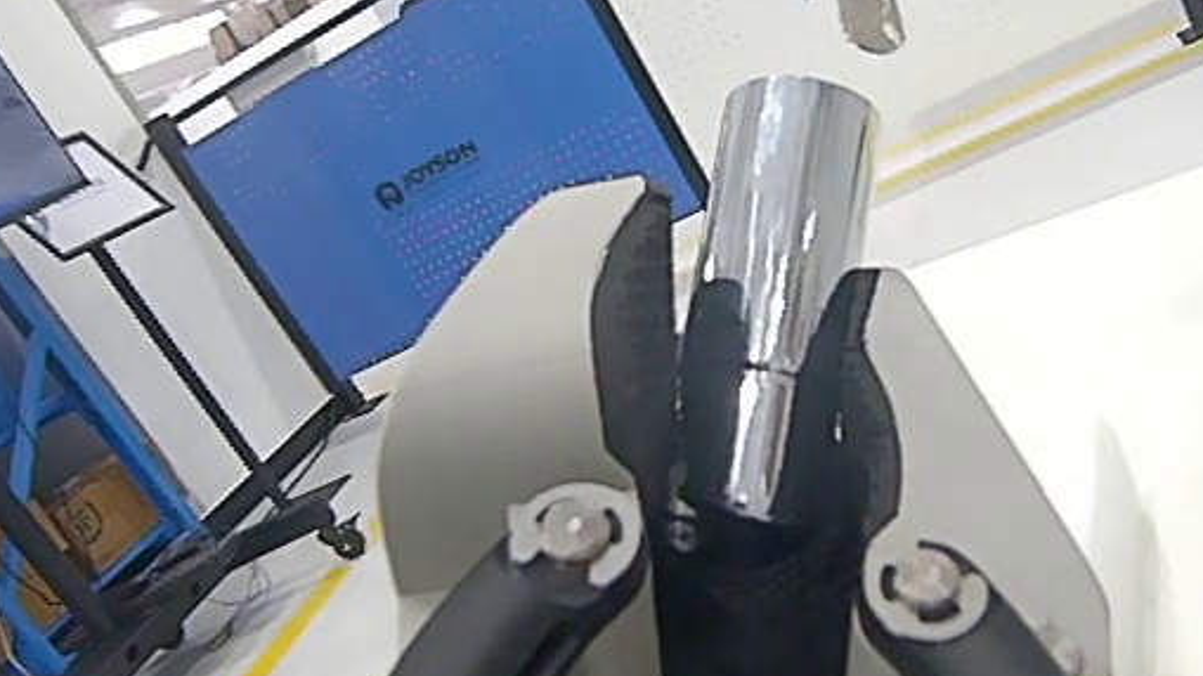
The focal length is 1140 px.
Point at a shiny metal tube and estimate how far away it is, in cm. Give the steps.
Pixel: (792, 150)
Endpoints: (699, 287), (825, 304)
Apparent size = sqrt((825 - 699)^2 + (304 - 287)^2) = 127 px
Physical size ≈ 1.4 cm
Depth = focal length * physical size / apparent size = 1140 * 1.4 / 127 = 12.6 cm
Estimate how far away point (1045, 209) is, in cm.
245.1
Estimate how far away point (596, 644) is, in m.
0.090
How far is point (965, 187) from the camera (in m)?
2.847
